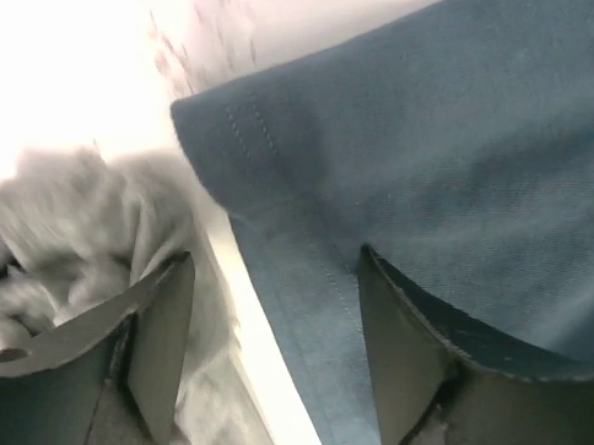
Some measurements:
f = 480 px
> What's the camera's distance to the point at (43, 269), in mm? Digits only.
162
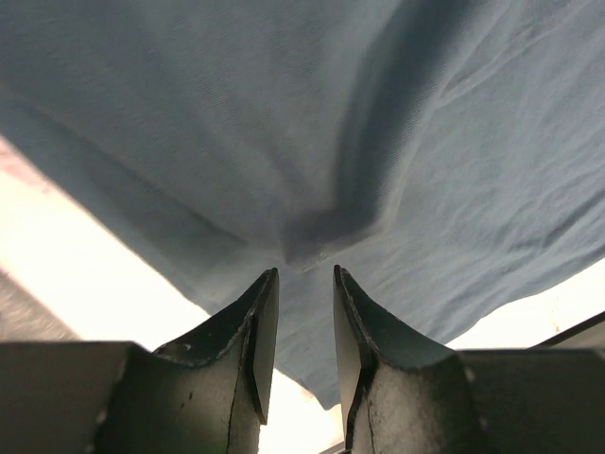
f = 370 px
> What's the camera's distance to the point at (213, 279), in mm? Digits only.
168
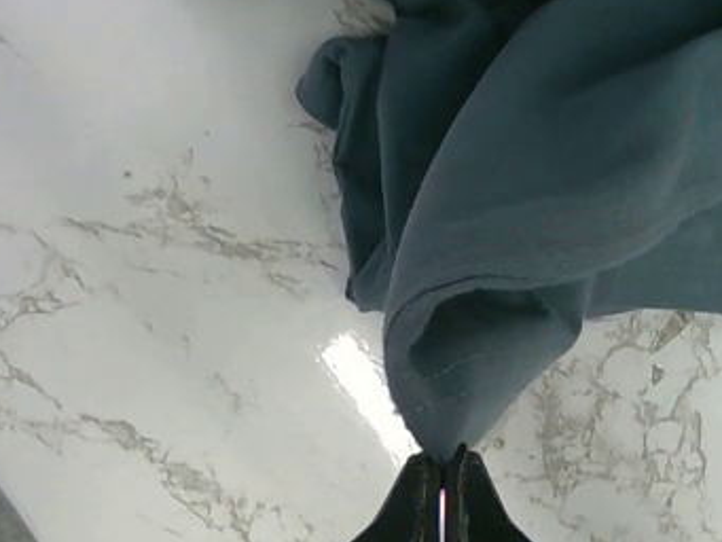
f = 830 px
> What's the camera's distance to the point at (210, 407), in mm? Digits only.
359
